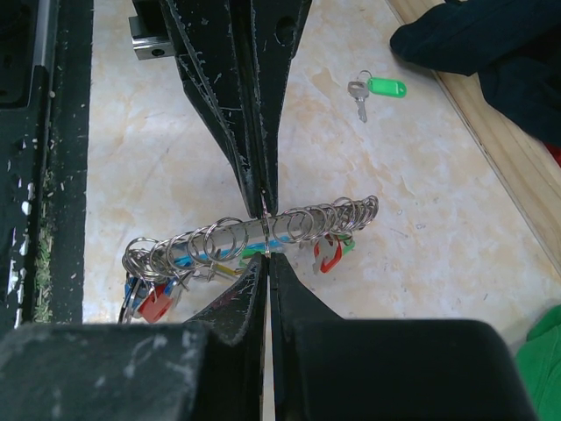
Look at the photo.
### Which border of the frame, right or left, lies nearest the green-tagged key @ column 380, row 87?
right

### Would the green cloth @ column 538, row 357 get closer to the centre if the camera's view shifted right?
yes

